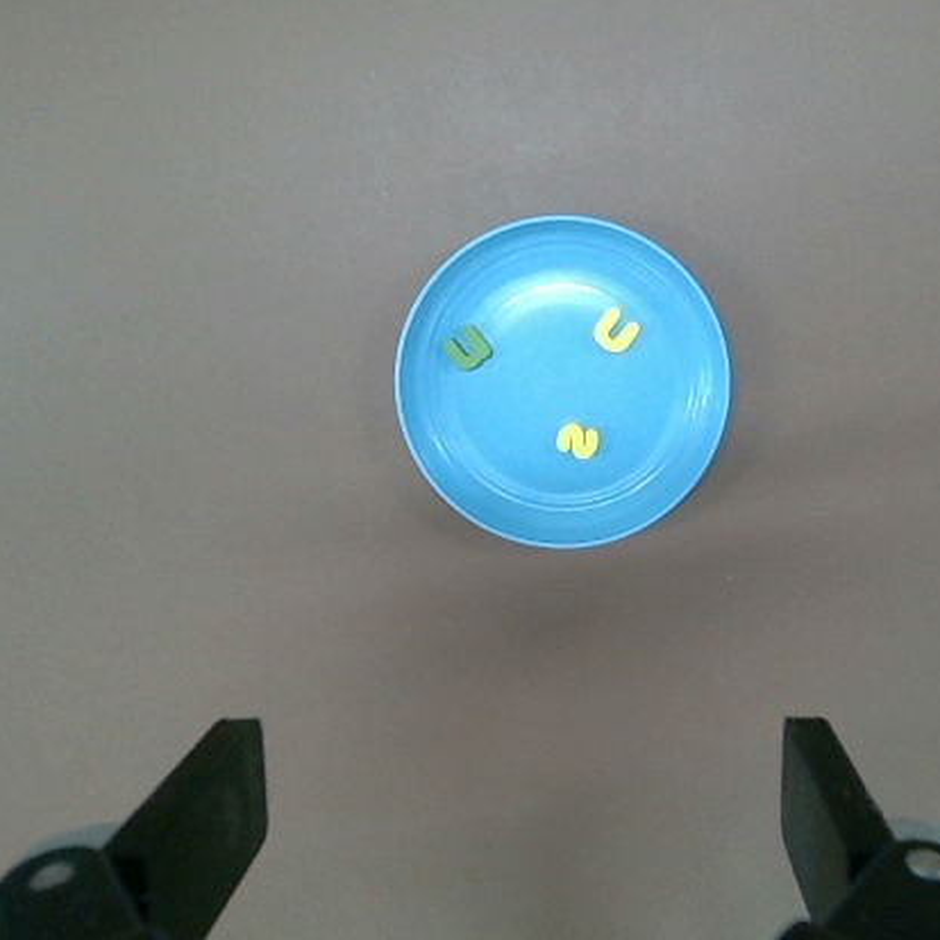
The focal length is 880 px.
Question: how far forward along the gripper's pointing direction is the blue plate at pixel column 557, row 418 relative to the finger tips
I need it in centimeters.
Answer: 37.8 centimeters

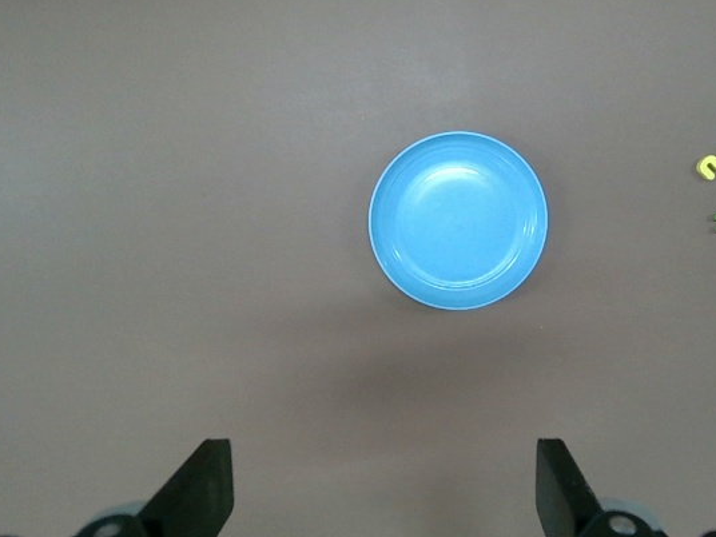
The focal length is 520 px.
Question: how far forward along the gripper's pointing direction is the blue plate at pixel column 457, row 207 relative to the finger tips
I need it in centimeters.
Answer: 43.1 centimeters

